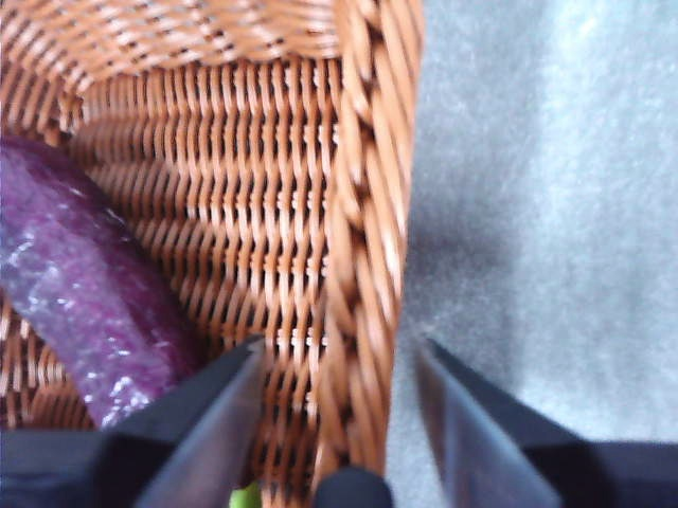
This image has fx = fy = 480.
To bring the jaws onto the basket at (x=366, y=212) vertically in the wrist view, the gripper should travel 5 cm up.
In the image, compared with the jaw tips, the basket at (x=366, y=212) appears higher.
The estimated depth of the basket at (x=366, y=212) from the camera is 9 cm.
